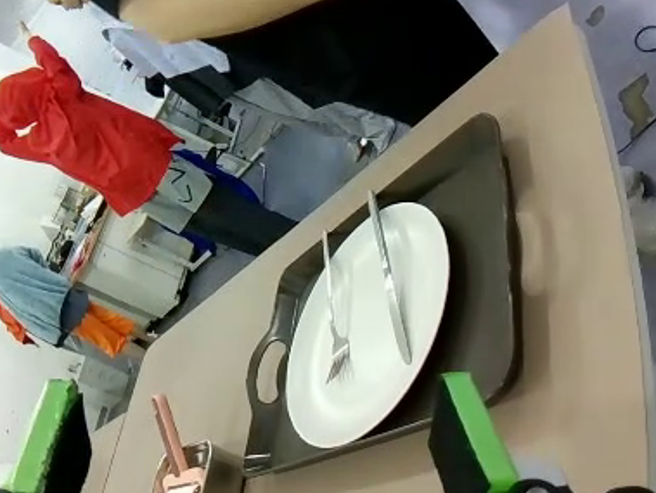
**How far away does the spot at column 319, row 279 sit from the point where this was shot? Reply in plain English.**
730 mm, roughly.

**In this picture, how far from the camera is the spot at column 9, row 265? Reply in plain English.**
I'd estimate 3834 mm.

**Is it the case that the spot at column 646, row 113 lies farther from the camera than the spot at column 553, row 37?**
yes

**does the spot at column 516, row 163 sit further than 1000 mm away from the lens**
no

